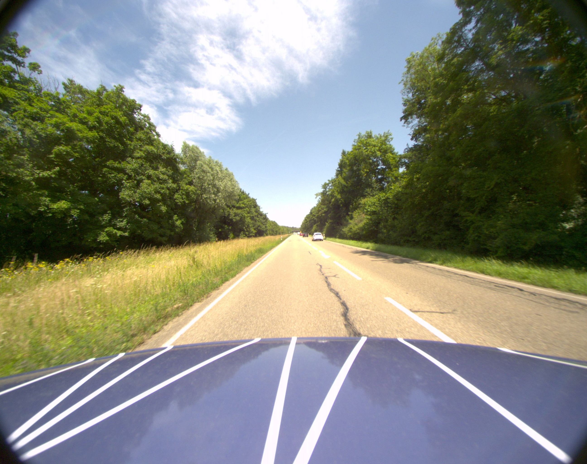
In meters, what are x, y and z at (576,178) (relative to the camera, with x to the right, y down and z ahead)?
(14.52, -2.85, 10.63)

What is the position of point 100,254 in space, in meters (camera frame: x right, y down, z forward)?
(-19.92, 2.05, 21.13)

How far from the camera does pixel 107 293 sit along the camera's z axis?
521 centimetres

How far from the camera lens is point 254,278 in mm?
7651

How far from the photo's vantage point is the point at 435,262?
30.4 ft

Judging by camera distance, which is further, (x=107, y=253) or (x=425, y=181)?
(x=107, y=253)

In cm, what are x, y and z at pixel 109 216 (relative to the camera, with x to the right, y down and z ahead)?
(-1424, -139, 1583)

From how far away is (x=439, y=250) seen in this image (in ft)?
46.7

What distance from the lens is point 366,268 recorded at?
29.5 feet

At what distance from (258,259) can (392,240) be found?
13.6 m

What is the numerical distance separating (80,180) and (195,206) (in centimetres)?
1583

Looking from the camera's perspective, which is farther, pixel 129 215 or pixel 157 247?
pixel 157 247

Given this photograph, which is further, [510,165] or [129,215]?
[129,215]

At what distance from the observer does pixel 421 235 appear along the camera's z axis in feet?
50.7

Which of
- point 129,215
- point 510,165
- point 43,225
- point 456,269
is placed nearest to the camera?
point 456,269

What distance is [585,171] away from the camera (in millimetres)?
12285

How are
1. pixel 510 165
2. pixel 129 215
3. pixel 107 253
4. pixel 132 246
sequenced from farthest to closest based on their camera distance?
pixel 132 246
pixel 107 253
pixel 129 215
pixel 510 165

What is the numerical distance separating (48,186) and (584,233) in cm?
2997

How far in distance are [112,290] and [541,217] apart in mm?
15751

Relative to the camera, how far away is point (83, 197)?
1457 centimetres

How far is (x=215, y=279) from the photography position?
295 inches

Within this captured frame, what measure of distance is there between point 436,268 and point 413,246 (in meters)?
8.88

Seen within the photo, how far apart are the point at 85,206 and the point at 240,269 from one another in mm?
16000
